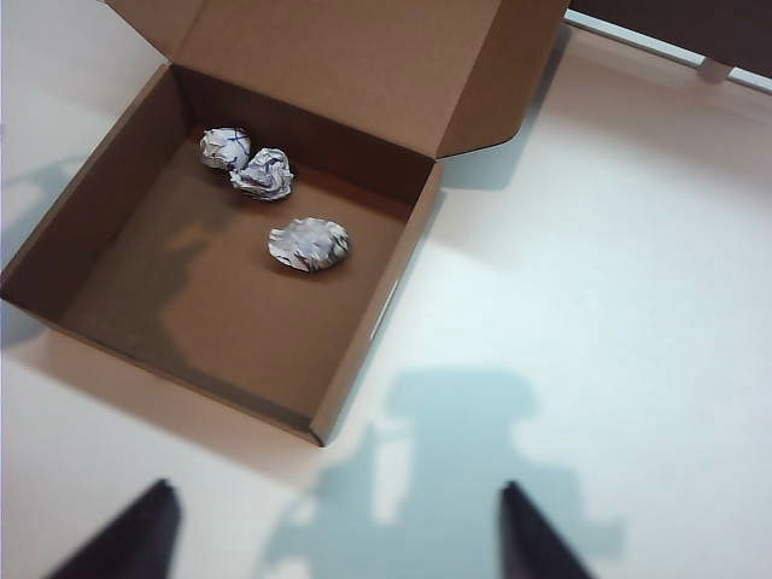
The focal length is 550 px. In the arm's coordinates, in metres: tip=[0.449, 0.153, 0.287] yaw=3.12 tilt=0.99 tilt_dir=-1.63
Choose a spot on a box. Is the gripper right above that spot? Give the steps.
Box: pixel (375, 319)
Going straight down, the gripper lands at: (357, 533)
Offset right in the image: about 0.006 m
Offset up in the image: about 0.111 m
Image right, in the arm's axes = (cos(yaw), sin(yaw)) = (cos(3.12), sin(3.12)) = (-1.000, 0.022)
Image up, in the arm's axes = (-sin(yaw), cos(yaw)) = (-0.022, -1.000)
Move = offset right * image right + offset up * image up = 0.006 * (-1.000, 0.022) + 0.111 * (-0.022, -1.000) = (-0.008, -0.111) m
Goal = tip + move = (0.449, 0.153) + (-0.008, -0.111) = (0.441, 0.042) m
Distance to move = sqrt((-0.008)^2 + (-0.111)^2) = 0.111 m
Lined up (within 0.02 m)? 0.111 >= 0.02, so no
